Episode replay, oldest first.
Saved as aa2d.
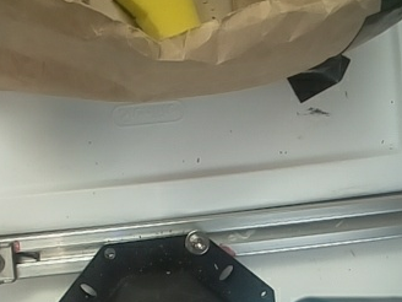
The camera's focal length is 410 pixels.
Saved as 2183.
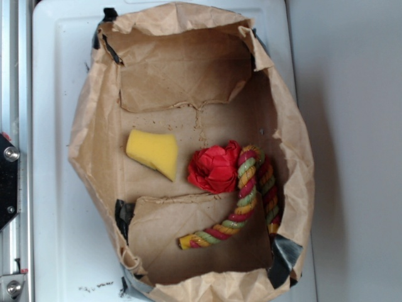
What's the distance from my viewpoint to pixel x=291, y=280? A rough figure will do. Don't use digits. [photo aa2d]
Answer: Twenty-eight centimetres.
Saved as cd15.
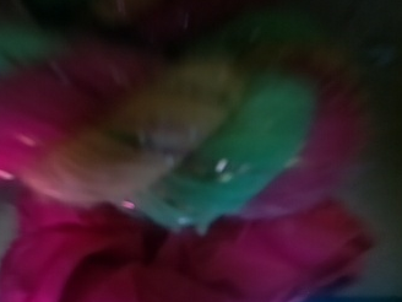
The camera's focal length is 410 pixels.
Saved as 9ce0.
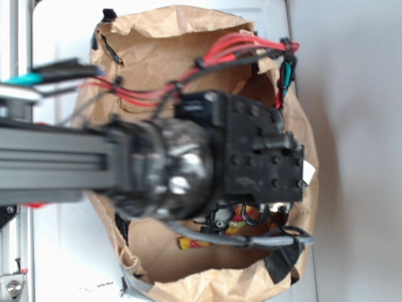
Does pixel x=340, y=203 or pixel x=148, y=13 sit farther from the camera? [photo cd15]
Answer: Pixel x=340, y=203.
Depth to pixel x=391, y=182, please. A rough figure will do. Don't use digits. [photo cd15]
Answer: Ten centimetres.
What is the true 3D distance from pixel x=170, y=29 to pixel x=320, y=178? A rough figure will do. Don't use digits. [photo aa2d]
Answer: Fourteen centimetres.
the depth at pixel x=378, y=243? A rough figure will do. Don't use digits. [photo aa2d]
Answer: Twenty-nine centimetres.
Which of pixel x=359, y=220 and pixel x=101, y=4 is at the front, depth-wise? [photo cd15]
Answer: Pixel x=101, y=4.
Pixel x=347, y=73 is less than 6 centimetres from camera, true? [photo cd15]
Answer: No.
